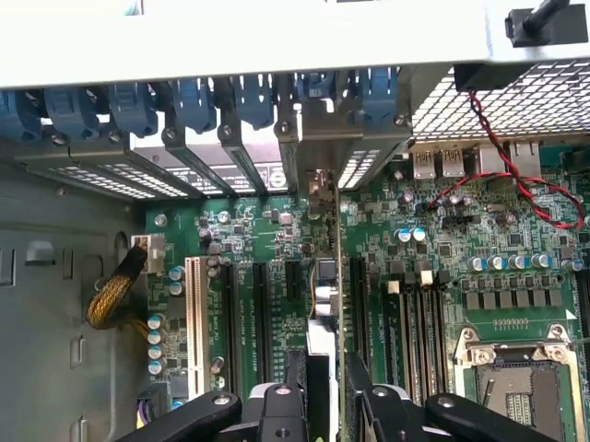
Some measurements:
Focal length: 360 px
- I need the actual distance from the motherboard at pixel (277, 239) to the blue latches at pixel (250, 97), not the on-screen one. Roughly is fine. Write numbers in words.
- one hundred twenty-nine millimetres
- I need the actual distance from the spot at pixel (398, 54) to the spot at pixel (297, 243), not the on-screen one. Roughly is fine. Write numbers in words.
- one hundred fifty-eight millimetres
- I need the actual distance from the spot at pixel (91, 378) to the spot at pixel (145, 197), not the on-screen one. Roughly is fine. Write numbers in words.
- one hundred two millimetres
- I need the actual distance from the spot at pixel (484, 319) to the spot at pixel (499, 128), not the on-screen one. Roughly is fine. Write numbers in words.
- one hundred eighteen millimetres
